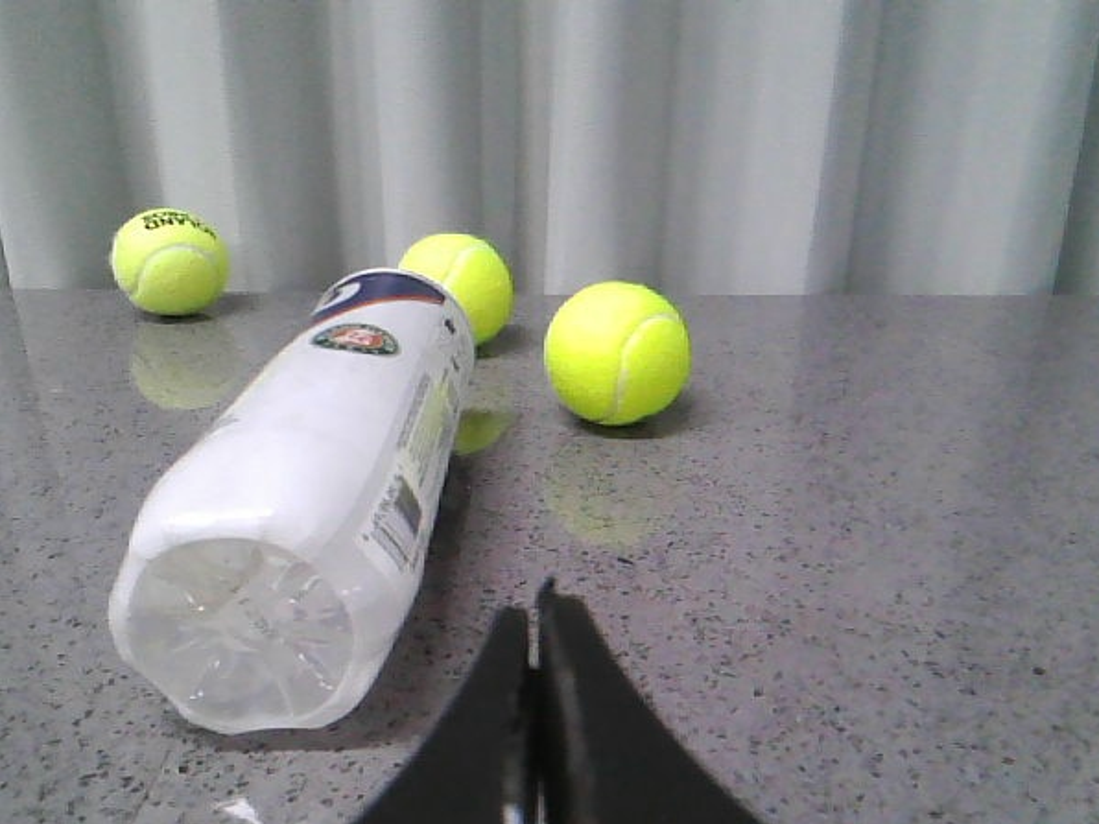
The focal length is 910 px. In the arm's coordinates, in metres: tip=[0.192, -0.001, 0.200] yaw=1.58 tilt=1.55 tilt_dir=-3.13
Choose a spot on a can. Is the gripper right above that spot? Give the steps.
Can: at (318, 498)
Where the gripper would land: below the picture
Offset right in the picture ~ -0.054 m
Offset up in the picture ~ 0.100 m
Picture right, in the arm's axes = (cos(yaw), sin(yaw)) = (cos(1.58), sin(1.58)) = (-0.009, 1.000)
Picture up, in the arm's axes = (-sin(yaw), cos(yaw)) = (-1.000, -0.009)
Move = offset right * picture right + offset up * picture up = -0.054 * (-0.009, 1.000) + 0.100 * (-1.000, -0.009) = (-0.100, -0.055) m
New position = tip + move = (0.192, -0.001) + (-0.100, -0.055) = (0.092, -0.056) m
Length of the move = sqrt((-0.100)**2 + (-0.055)**2) = 0.114 m
Lined up (within 0.02 m)? 0.114 >= 0.02, so no
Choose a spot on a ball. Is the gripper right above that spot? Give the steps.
Ball: at (616, 351)
Where the gripper would land: below the picture
Offset right in the picture ~ 0.034 m
Offset up in the picture ~ 0.279 m
Picture right, in the arm's axes = (cos(yaw), sin(yaw)) = (cos(1.58), sin(1.58)) = (-0.009, 1.000)
Picture up, in the arm's axes = (-sin(yaw), cos(yaw)) = (-1.000, -0.009)
Move = offset right * picture right + offset up * picture up = 0.034 * (-0.009, 1.000) + 0.279 * (-1.000, -0.009) = (-0.279, 0.031) m
New position = tip + move = (0.192, -0.001) + (-0.279, 0.031) = (-0.087, 0.030) m
Length of the move = sqrt((-0.279)**2 + 0.031**2) = 0.281 m
Lined up (within 0.02 m)? 0.281 >= 0.02, so no
